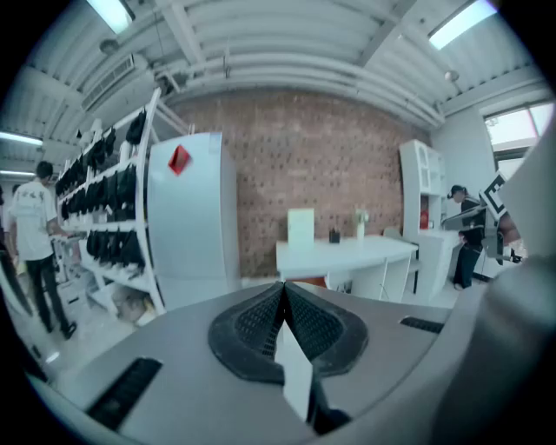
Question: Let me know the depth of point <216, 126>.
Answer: The camera is 111.1 centimeters from point <216, 126>.

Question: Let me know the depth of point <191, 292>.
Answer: The camera is 69.2 centimeters from point <191, 292>.

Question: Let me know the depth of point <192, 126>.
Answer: The camera is 102.8 centimeters from point <192, 126>.

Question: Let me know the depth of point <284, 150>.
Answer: The camera is 120.6 centimeters from point <284, 150>.

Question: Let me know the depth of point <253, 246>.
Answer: The camera is 131.0 centimeters from point <253, 246>.

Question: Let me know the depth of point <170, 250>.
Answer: The camera is 65.4 centimeters from point <170, 250>.

